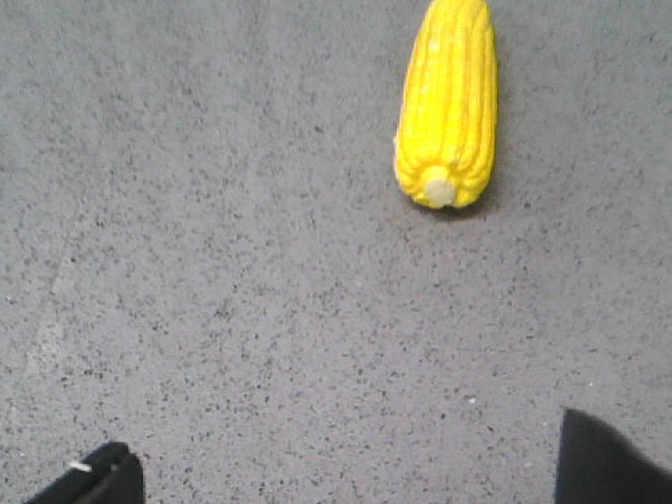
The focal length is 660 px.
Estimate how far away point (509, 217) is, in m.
0.345
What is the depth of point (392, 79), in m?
0.407
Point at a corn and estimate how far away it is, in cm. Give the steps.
Location: (448, 116)
Opposite edges: (402, 104), (496, 104)
Size in the image = 496 - 402 = 94 px
Real size ≈ 4.8 cm
Distance = focal length × real size / size in the image = 660 × 4.8 / 94 = 33.7 cm
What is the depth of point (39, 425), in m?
0.282
